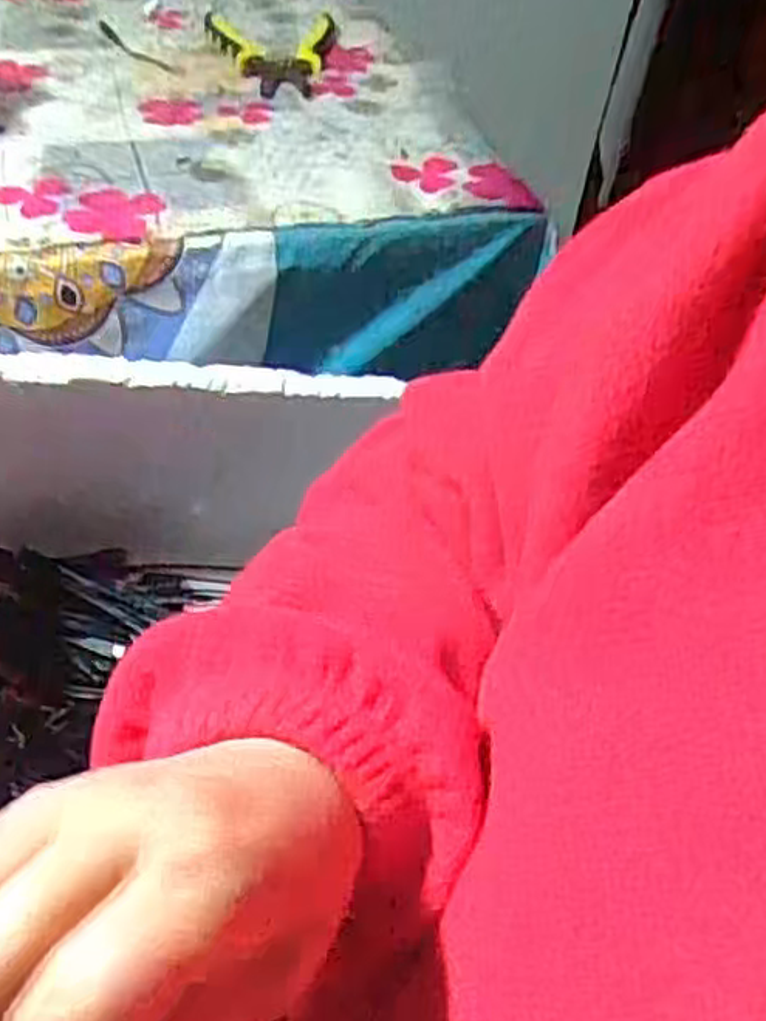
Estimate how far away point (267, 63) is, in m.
0.816
